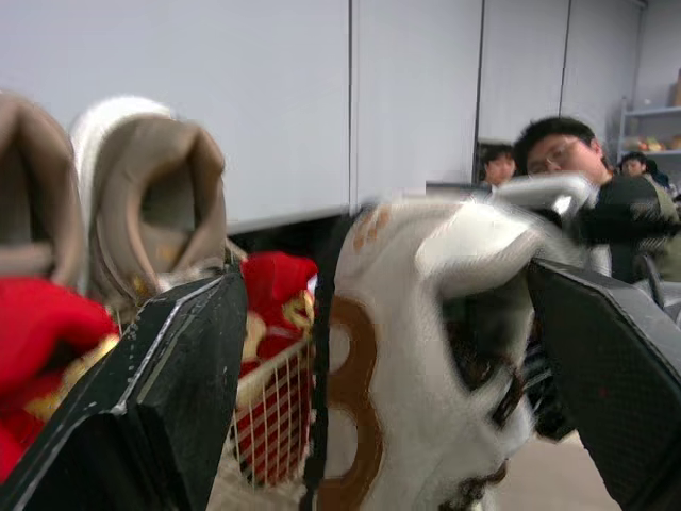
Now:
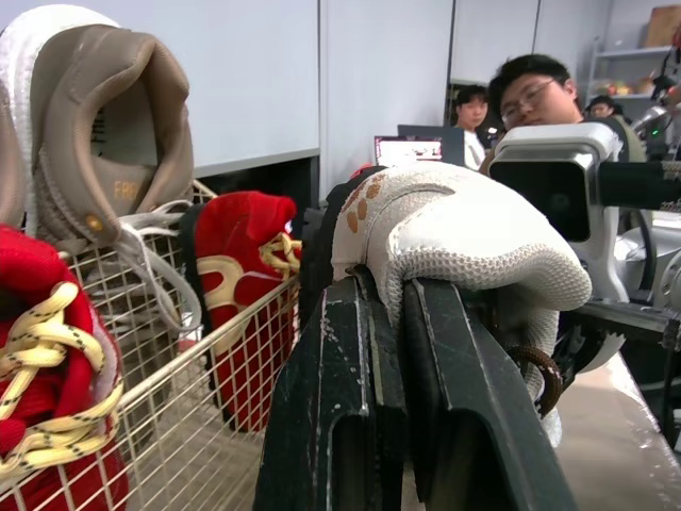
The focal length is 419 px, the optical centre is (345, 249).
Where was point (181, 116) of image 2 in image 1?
[217, 188]
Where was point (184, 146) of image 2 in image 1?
[218, 213]
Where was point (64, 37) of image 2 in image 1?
[124, 125]
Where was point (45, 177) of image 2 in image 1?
[99, 242]
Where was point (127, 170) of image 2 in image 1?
[168, 235]
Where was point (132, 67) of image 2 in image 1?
[178, 151]
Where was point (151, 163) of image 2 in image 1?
[189, 229]
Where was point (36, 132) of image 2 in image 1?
[95, 204]
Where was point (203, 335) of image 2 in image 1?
hidden
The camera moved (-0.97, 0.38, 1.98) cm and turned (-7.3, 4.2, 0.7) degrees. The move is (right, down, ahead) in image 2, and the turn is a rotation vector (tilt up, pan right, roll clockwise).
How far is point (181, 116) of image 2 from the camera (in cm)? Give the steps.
Match in image 1: (217, 188)
Lens distortion: small
Without the rotation = (217, 188) rotated by (7.3, -4.2, -0.7) degrees = (177, 132)
Shift in y = 132 − 116 = 16 px
Pixels from centre = 132 − 249 = -117 px
Depth = (focal length × move down − pixels from centre × move ahead) ÷ shift = (419 × 0.38 − (-117) × 1.98) ÷ 16 = (159.22 − (-231.66)) ÷ 16 = 390.88 ÷ 16 = 24.4 cm
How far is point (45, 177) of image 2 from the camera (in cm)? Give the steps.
Match in image 1: (99, 242)
Lens distortion: small
Without the rotation = (99, 242) rotated by (7.3, -4.2, -0.7) degrees = (53, 190)
Shift in y = 190 − 177 = 13 px
Pixels from centre = 190 − 249 = -59 px
Depth = (focal length × move down − pixels from centre × move ahead) ÷ shift = (419 × 0.38 − (-59) × 1.98) ÷ 13 = (159.22 − (-116.82)) ÷ 13 = 276.04 ÷ 13 = 21.2 cm
